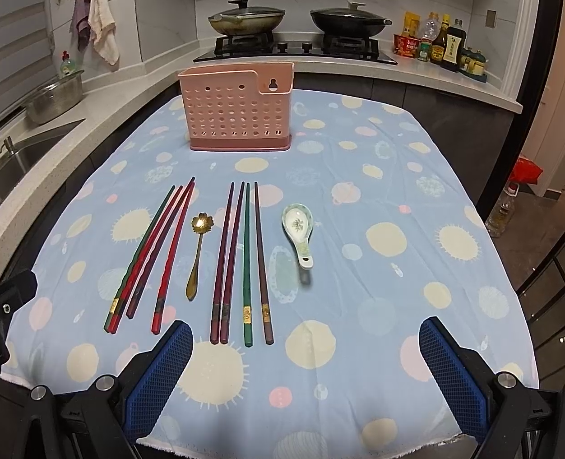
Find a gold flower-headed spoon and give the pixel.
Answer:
(196, 253)

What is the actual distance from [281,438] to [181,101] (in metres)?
0.754

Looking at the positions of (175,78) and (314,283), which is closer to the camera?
(314,283)

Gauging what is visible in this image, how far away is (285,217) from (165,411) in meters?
0.248

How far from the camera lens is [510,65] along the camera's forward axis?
70.9 cm

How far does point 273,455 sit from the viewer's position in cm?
16.6

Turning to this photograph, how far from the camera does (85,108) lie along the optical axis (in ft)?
2.104

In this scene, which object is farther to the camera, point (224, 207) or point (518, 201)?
point (518, 201)

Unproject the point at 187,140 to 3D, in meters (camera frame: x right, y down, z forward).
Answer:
(-0.187, -0.175, 0.510)

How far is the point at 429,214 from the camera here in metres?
0.355

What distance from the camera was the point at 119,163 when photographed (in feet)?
1.492

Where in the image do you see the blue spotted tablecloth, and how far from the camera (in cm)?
(373, 285), 27.6 cm

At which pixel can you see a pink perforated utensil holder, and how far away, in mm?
(238, 108), 418 mm

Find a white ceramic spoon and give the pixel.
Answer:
(300, 228)

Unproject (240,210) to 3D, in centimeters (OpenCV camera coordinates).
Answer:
(-5.4, -2.4, 36.0)

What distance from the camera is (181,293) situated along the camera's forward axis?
27.3 cm

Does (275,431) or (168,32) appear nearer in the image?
(275,431)

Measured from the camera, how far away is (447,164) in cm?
45.5

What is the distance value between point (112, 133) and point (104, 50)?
53.1cm

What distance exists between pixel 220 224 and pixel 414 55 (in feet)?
4.149

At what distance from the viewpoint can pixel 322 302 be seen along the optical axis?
0.264 m
